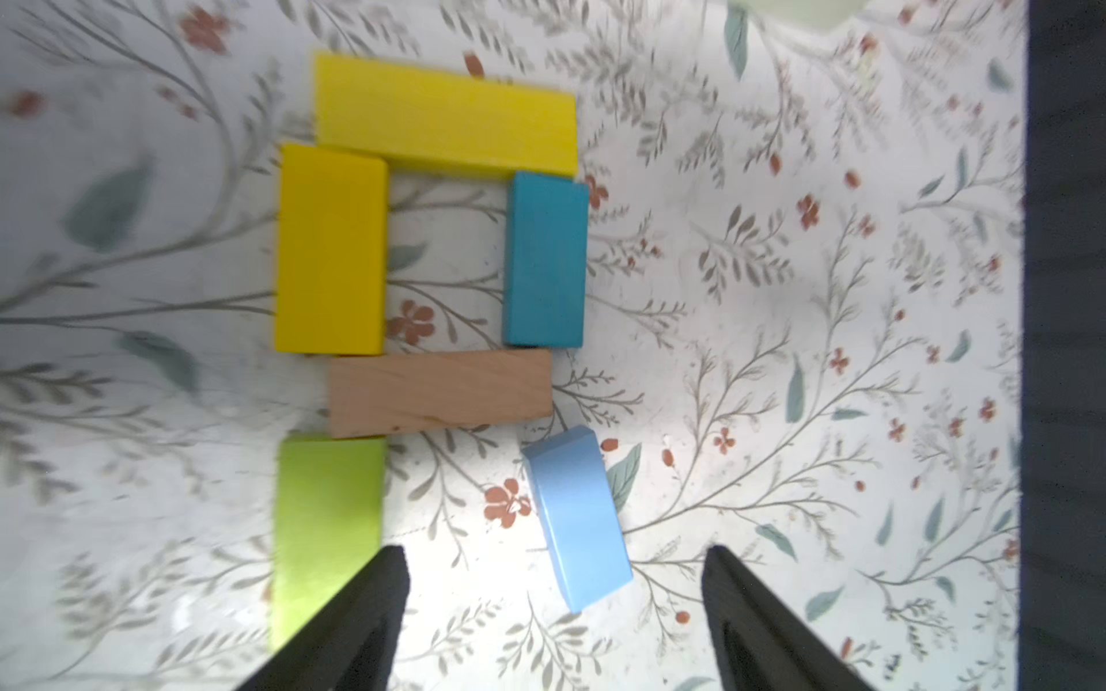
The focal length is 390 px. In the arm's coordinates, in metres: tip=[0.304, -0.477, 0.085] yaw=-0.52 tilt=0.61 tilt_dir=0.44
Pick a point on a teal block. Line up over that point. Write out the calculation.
Teal block: pixel (545, 259)
Going straight down, the gripper lands at: (494, 484)
Error right in the image ≈ 0.016 m
Error up in the image ≈ 0.081 m
Image right, in the arm's axes = (cos(yaw), sin(yaw)) = (cos(-0.52), sin(-0.52)) = (0.868, -0.497)
Image up, in the arm's axes = (-sin(yaw), cos(yaw)) = (0.497, 0.868)
Move = error right · image right + error up · image up = 0.016 · (0.868, -0.497) + 0.081 · (0.497, 0.868) = (0.054, 0.062) m
New position = tip + move = (0.304, -0.477) + (0.054, 0.062) = (0.358, -0.415) m
Length of the move = √(0.054² + 0.062²) = 0.082 m
Already lined up (within 0.02 m)? 0.082 ≥ 0.02, so no
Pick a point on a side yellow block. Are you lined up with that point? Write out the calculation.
Side yellow block: pixel (329, 251)
Going straight down, the gripper lands at: (494, 484)
Error right in the image ≈ -0.056 m
Error up in the image ≈ 0.079 m
Image right, in the arm's axes = (cos(yaw), sin(yaw)) = (cos(-0.52), sin(-0.52)) = (0.868, -0.497)
Image up, in the arm's axes = (-sin(yaw), cos(yaw)) = (0.497, 0.868)
Move = error right · image right + error up · image up = -0.056 · (0.868, -0.497) + 0.079 · (0.497, 0.868) = (-0.009, 0.096) m
New position = tip + move = (0.304, -0.477) + (-0.009, 0.096) = (0.295, -0.381) m
Length of the move = √((-0.009)² + 0.096²) = 0.096 m
Lined up (within 0.02 m)? 0.096 ≥ 0.02, so no
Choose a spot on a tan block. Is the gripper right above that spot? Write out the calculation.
Tan block: pixel (439, 392)
Going straight down, the gripper lands at: (494, 484)
Error right in the image ≈ -0.022 m
Error up in the image ≈ 0.036 m
Image right, in the arm's axes = (cos(yaw), sin(yaw)) = (cos(-0.52), sin(-0.52)) = (0.868, -0.497)
Image up, in the arm's axes = (-sin(yaw), cos(yaw)) = (0.497, 0.868)
Move = error right · image right + error up · image up = -0.022 · (0.868, -0.497) + 0.036 · (0.497, 0.868) = (-0.001, 0.042) m
New position = tip + move = (0.304, -0.477) + (-0.001, 0.042) = (0.303, -0.435) m
Length of the move = √((-0.001)² + 0.042²) = 0.042 m
Lined up (within 0.02 m)? 0.042 ≥ 0.02, so no
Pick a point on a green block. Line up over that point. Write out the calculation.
Green block: pixel (326, 526)
Going straight down, the gripper lands at: (494, 484)
Error right in the image ≈ -0.056 m
Error up in the image ≈ -0.002 m
Image right, in the arm's axes = (cos(yaw), sin(yaw)) = (cos(-0.52), sin(-0.52)) = (0.868, -0.497)
Image up, in the arm's axes = (-sin(yaw), cos(yaw)) = (0.497, 0.868)
Move = error right · image right + error up · image up = -0.056 · (0.868, -0.497) + (-0.002) · (0.497, 0.868) = (-0.050, 0.026) m
New position = tip + move = (0.304, -0.477) + (-0.050, 0.026) = (0.254, -0.451) m
Length of the move = √((-0.050)² + 0.026²) = 0.056 m
Already lined up (within 0.02 m)? 0.056 ≥ 0.02, so no
